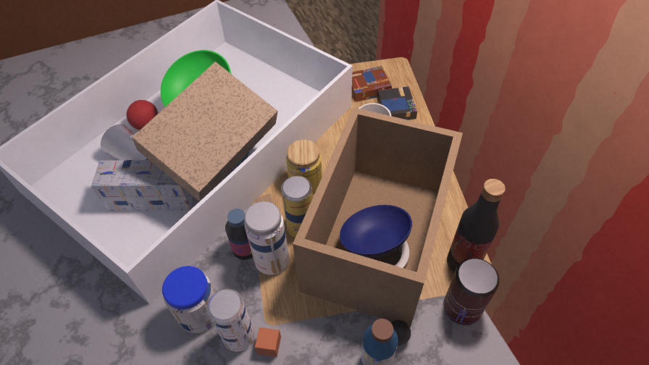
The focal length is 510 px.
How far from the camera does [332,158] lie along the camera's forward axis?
864mm

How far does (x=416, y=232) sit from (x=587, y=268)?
451 millimetres

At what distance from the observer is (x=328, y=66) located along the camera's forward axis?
3.663 feet

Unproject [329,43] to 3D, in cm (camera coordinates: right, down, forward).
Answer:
(2.8, -70.7, 261.7)

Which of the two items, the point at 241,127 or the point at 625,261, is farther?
the point at 625,261

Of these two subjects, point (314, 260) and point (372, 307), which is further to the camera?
point (372, 307)

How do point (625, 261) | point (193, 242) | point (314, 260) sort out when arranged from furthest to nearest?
point (625, 261) > point (193, 242) > point (314, 260)

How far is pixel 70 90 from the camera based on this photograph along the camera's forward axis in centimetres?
122.6

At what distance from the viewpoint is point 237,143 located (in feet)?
3.05

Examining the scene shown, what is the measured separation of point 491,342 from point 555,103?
0.52m

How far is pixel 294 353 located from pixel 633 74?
73.0 cm

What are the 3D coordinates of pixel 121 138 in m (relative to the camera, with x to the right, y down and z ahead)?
(-0.410, -0.088, 1.035)

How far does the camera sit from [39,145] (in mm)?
1022

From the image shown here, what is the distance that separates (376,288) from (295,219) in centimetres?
20.3

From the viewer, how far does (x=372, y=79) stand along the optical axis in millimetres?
1184

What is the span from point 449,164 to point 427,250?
0.17 meters

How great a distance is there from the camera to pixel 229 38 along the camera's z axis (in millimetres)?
1294

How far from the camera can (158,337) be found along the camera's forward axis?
863 millimetres

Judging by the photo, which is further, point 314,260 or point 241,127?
point 241,127

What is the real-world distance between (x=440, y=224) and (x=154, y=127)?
55.8 centimetres

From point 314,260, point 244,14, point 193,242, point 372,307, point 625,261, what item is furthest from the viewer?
point 244,14

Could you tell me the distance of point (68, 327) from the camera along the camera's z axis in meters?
0.88

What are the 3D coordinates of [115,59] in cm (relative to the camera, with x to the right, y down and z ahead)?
(-52.4, -30.8, 128.8)
